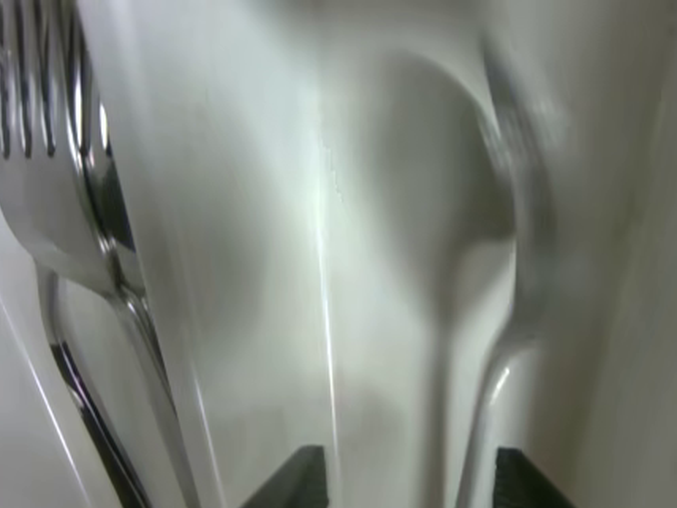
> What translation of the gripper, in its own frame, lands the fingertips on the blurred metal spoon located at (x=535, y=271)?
0.033 meters to the right, 0.020 meters up, 0.046 meters forward
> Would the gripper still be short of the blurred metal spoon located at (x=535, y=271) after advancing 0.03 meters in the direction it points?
yes
